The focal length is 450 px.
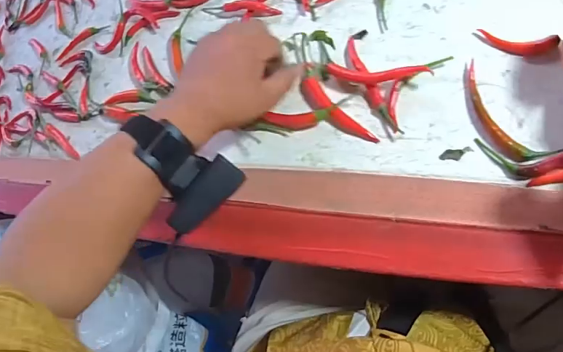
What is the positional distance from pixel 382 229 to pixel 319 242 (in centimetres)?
5.1

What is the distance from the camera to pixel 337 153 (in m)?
0.383

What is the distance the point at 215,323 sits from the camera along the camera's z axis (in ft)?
2.373

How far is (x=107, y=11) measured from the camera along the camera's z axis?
527mm

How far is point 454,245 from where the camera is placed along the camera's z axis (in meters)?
0.323

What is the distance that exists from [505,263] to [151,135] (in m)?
0.283

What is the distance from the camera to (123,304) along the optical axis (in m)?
0.510

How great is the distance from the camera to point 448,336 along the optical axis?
1.181 feet

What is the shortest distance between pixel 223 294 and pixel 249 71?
0.501 m

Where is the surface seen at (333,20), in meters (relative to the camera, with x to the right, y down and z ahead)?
(0.049, -0.149, 0.409)

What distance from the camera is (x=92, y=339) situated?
1.527 ft

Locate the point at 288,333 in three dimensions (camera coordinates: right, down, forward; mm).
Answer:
(6, 158, 431)

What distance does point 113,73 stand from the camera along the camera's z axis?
50.0 centimetres

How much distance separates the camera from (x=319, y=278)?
50.7cm

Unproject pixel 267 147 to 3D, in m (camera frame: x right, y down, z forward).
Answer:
(-0.013, -0.026, 0.407)
